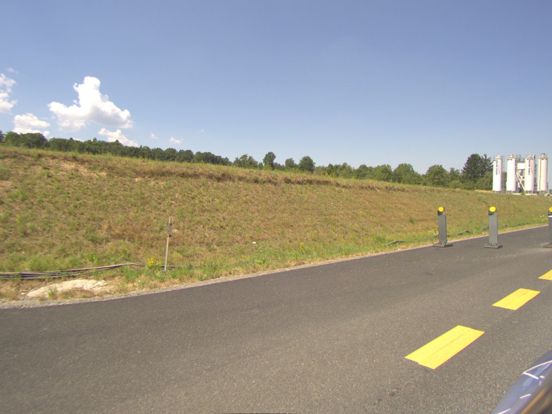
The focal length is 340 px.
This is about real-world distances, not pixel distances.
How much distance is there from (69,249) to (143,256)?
1776 mm

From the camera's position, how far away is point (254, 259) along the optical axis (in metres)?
9.93

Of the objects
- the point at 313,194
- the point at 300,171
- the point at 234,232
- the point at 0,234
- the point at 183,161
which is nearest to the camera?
the point at 0,234

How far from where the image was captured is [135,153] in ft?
47.9

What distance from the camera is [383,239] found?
616 inches

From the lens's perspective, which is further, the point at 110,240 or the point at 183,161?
the point at 183,161

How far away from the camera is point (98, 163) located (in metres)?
12.2

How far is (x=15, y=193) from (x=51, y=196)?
882 millimetres

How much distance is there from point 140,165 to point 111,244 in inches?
197

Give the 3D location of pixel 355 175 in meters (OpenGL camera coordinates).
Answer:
(6.17, 2.37, -26.93)

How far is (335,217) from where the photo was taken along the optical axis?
16.6 m

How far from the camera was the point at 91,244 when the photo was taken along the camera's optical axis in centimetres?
879

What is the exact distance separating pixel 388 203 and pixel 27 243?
19364mm

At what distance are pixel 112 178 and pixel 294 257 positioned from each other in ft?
22.9

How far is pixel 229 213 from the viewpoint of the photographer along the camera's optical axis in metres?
13.0

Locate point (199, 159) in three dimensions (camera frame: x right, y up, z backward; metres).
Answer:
(-3.64, 2.18, -16.14)

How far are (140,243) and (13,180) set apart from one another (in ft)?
14.1

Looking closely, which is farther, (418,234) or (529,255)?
(418,234)

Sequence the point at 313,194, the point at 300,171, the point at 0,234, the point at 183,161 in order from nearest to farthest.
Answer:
the point at 0,234
the point at 183,161
the point at 313,194
the point at 300,171

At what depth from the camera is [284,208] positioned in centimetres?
1536

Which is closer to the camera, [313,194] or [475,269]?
[475,269]

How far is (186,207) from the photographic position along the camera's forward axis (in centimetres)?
1215

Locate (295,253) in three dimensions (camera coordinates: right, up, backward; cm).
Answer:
(58, -135, -1041)
